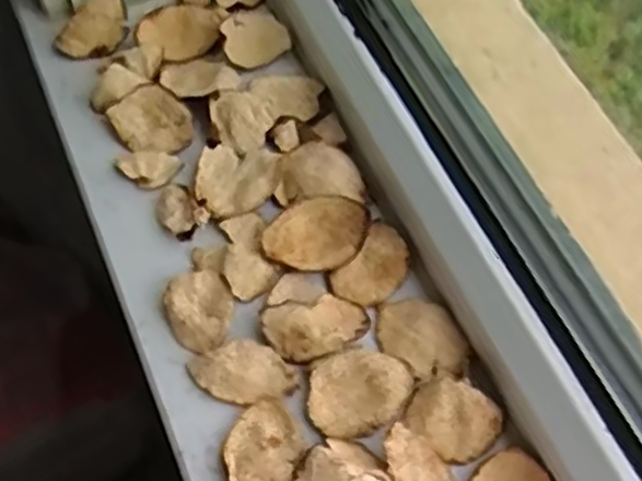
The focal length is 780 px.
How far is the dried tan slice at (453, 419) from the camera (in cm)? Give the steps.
Edge pixels: (419, 386), (487, 450)
True span ≈ 4.4 cm
Span in the image = √((487 − 419)² + (450 − 386)²) = 93 px
Depth = focal length × true span / span in the image = 780 × 4.4 / 93 = 36.9 cm
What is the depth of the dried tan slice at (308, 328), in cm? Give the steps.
Edge pixels: (266, 340), (366, 312)
True span ≈ 5.3 cm
Span in the image = √((366 − 266)² + (340 − 312)²) = 104 px
Depth = focal length × true span / span in the image = 780 × 5.3 / 104 = 39.8 cm
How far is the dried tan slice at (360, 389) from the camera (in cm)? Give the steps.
Edge pixels: (307, 394), (411, 394)
True span ≈ 5.1 cm
Span in the image = 411 − 307 = 104 px
Depth = focal length × true span / span in the image = 780 × 5.1 / 104 = 38.2 cm
